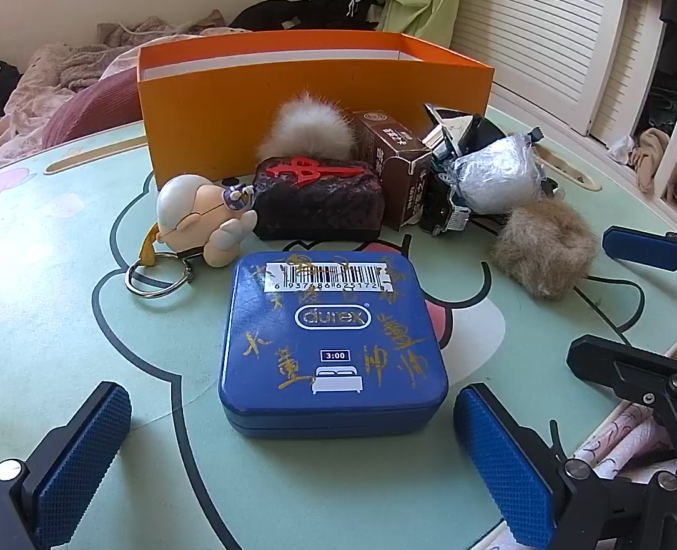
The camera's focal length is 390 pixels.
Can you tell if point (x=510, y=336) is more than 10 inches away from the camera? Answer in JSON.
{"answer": false}
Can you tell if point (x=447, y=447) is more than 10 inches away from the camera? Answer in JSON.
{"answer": false}
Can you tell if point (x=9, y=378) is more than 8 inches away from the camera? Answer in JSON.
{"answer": false}
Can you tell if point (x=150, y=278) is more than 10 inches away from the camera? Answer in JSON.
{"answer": false}
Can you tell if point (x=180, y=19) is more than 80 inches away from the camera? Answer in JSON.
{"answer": false}
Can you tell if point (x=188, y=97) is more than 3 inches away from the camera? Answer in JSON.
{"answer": true}
